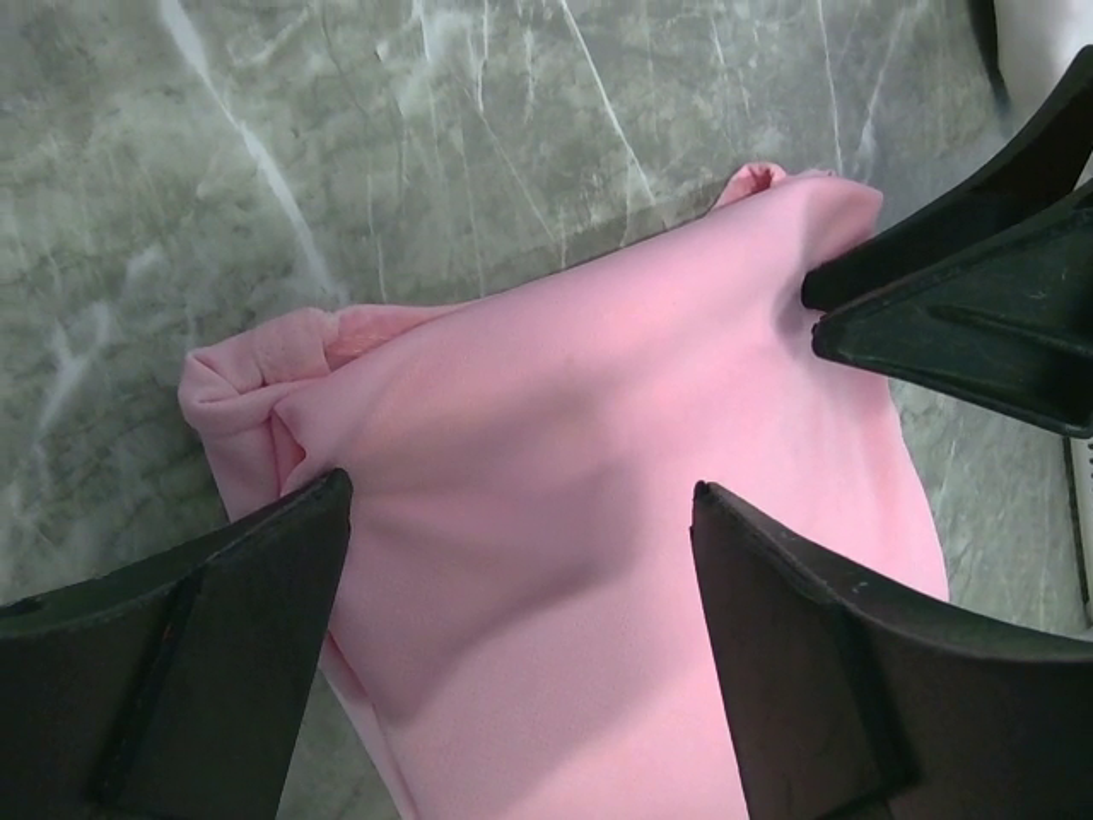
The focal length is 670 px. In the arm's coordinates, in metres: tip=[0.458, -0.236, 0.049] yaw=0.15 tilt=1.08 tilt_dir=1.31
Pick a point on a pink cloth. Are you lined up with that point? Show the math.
Pink cloth: at (525, 434)
Going straight down, the gripper lands at: (473, 489)
Offset right in the image ≈ 0.014 m
Offset up in the image ≈ 0.014 m
Image right, in the arm's axes = (cos(yaw), sin(yaw)) = (cos(0.15), sin(0.15)) = (0.989, 0.149)
Image up, in the arm's axes = (-sin(yaw), cos(yaw)) = (-0.149, 0.989)
Move = offset right × image right + offset up × image up = 0.014 × (0.989, 0.149) + 0.014 × (-0.149, 0.989) = (0.012, 0.016) m
New position = tip + move = (0.458, -0.236) + (0.012, 0.016) = (0.470, -0.220) m
Length of the move = √(0.012² + 0.016²) = 0.02000 m
Lined up (within 0.02 m)? 0.02000 ≥ 0.02, so no
